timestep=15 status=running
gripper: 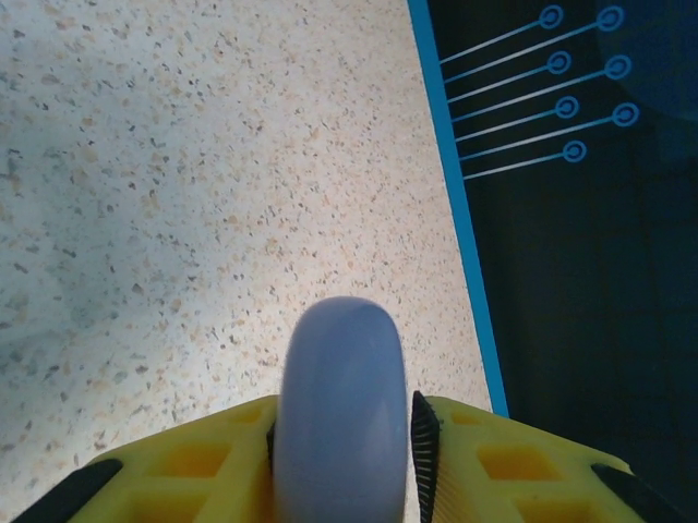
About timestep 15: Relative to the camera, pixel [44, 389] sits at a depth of 11 centimetres.
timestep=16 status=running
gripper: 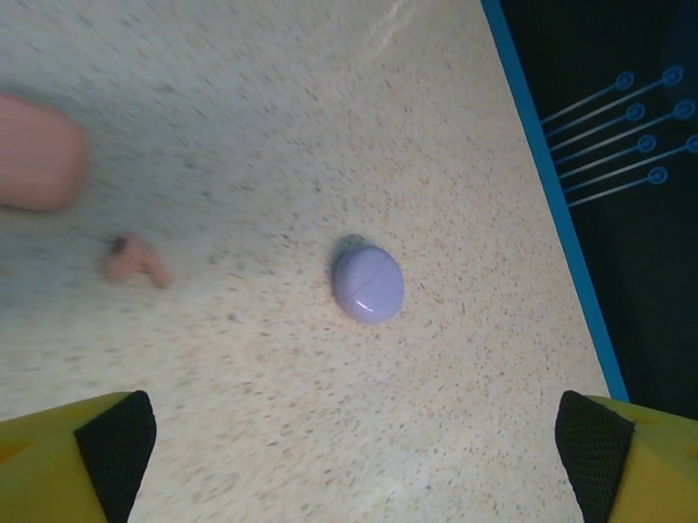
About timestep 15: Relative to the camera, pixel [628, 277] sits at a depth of 35 centimetres.
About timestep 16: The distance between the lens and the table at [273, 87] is 27 centimetres.
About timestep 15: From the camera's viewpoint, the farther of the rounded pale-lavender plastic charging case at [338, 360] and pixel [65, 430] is pixel [65, 430].
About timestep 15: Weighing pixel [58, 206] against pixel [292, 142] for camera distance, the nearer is pixel [58, 206].
